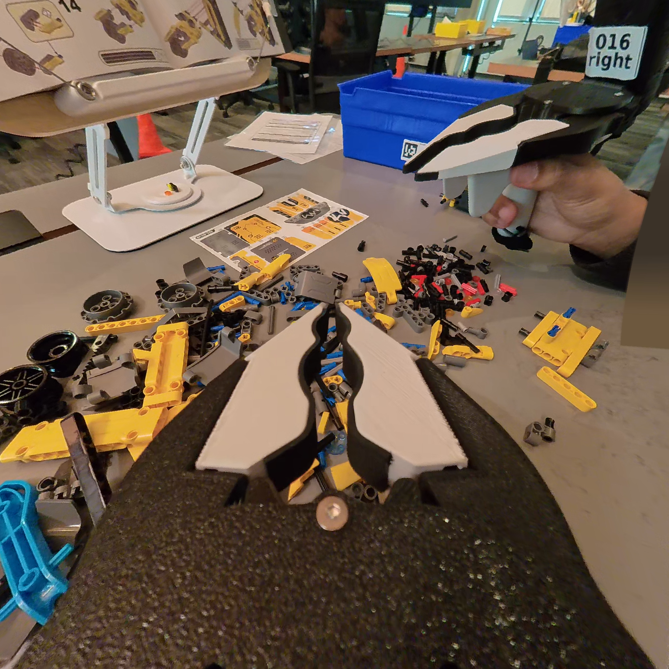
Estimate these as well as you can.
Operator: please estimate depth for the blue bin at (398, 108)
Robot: Around 0.429 meters
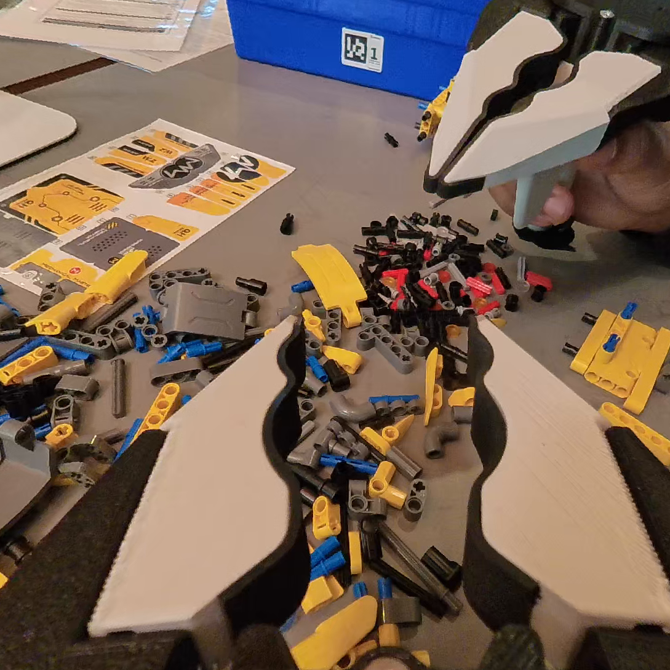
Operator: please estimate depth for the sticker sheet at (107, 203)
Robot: Around 0.342 meters
